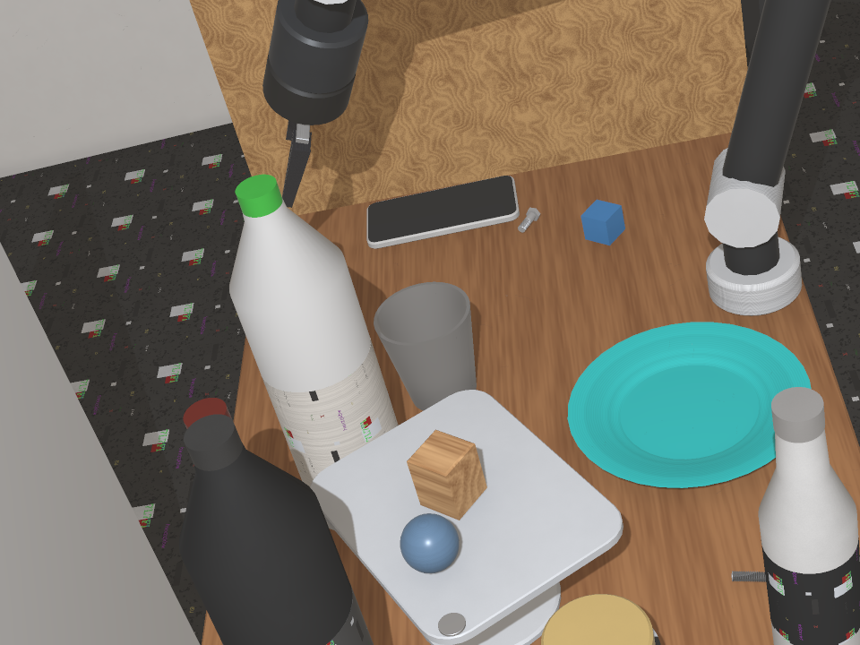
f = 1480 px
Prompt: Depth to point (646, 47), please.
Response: About 1.52 meters

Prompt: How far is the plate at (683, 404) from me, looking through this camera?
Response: About 1.22 meters

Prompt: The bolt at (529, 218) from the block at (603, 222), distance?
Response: About 0.09 meters

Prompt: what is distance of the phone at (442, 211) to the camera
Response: About 1.51 meters

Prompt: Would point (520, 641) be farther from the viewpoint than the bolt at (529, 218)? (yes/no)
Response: No

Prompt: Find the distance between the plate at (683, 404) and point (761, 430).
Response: About 0.07 meters

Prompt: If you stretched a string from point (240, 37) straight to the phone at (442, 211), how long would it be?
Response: About 0.27 meters

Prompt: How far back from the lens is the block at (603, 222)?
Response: About 1.40 meters

